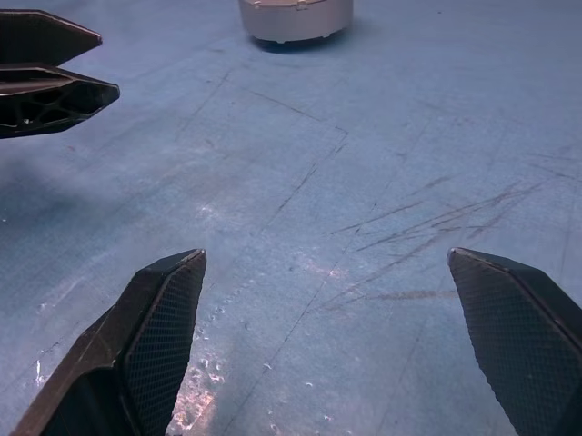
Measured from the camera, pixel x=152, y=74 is 287 mm away.
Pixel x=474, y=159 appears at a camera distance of 180 mm.
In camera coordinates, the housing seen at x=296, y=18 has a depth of 270 mm.
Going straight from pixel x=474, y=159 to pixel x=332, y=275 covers 101 mm.
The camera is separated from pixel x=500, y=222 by 151 mm.
